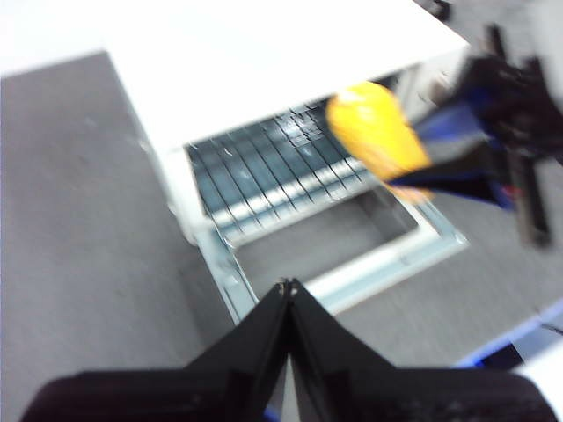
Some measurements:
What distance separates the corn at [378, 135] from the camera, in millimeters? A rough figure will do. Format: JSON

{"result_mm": 360}

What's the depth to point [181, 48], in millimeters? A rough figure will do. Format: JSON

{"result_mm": 411}

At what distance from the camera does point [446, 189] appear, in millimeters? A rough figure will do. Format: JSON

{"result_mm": 327}

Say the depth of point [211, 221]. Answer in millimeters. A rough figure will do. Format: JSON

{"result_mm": 476}

